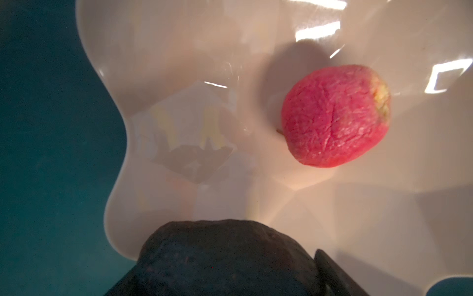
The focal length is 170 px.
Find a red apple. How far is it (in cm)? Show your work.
Location: (335, 115)
Edges: (321, 69), (352, 160)
Span in the image = sqrt((352 - 321)^2 + (160 - 69)^2) = 96 px
Real span: about 5.6 cm
Distance = focal length * real span / span in the image = 170 * 5.6 / 96 = 9.9 cm
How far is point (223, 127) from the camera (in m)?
0.130
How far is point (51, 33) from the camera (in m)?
0.120
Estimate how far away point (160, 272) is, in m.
0.067
